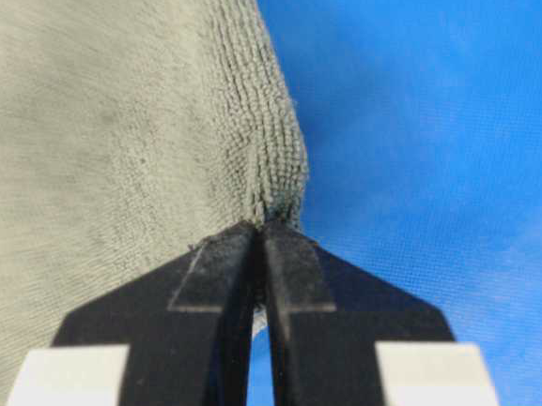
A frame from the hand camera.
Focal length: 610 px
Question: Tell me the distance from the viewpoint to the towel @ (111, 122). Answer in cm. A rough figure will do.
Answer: Around 22cm.

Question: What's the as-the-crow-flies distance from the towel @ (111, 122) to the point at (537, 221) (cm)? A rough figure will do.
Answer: Around 16cm.

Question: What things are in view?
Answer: Greyish cloth, blue surface, black gripper

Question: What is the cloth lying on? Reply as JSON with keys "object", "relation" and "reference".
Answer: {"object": "cloth", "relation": "on", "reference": "blue surface"}

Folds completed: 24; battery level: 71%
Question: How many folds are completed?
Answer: 24 folds have been completed.

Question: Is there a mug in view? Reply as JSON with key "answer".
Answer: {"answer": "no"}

